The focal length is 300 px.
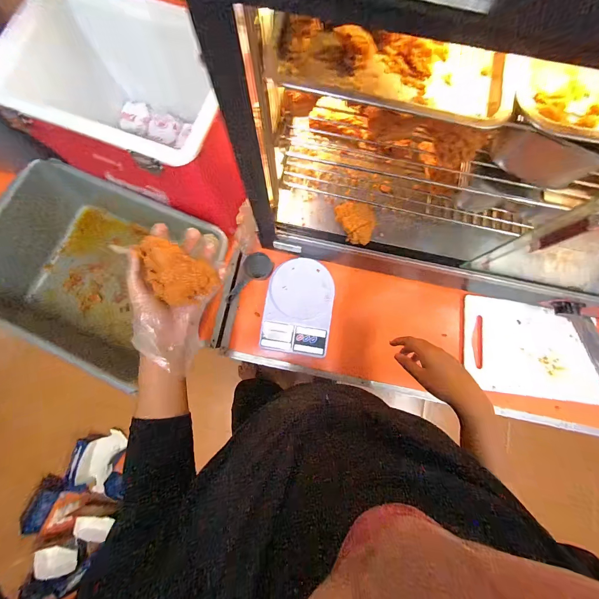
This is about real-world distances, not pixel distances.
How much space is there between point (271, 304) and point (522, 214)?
52.0 cm

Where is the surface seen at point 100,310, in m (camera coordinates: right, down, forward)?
(-0.486, 0.026, 0.739)

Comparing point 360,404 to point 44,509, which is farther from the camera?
point 44,509

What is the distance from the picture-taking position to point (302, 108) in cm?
43.1

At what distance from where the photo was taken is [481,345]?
2.263ft

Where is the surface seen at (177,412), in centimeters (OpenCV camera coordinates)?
(-17.6, 16.2, 43.5)

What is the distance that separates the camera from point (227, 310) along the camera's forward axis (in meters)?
0.70

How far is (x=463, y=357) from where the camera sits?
0.68 meters

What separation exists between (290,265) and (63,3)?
0.60m

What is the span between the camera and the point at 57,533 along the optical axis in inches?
55.10

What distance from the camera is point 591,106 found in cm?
30.7

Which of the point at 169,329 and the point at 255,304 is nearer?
the point at 169,329

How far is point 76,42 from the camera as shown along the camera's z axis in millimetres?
560

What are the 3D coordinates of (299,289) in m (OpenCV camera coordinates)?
(0.000, -0.023, 0.677)

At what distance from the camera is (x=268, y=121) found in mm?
411

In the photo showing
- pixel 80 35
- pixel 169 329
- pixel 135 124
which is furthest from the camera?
pixel 135 124

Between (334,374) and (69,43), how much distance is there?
82.6 centimetres

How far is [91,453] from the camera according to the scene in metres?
1.45

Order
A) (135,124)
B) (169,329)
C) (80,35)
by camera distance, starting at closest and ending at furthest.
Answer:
(169,329) < (80,35) < (135,124)

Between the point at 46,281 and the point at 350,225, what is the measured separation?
727 mm

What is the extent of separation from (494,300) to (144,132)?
0.89 metres

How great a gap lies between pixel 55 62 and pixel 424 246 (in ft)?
2.58
